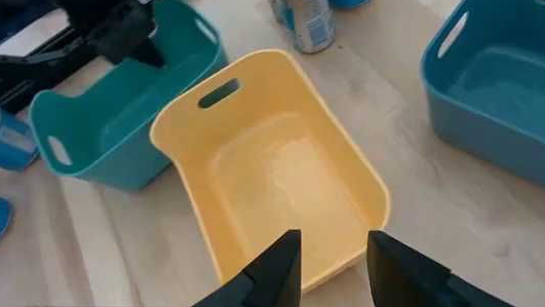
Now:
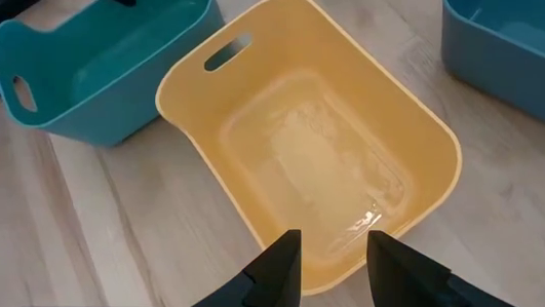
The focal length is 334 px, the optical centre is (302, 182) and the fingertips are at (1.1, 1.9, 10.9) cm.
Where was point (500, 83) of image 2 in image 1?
[487, 149]
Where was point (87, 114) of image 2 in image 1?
[113, 162]
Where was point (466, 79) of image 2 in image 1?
[456, 143]
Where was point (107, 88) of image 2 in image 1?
[128, 138]
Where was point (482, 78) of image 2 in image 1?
[470, 143]
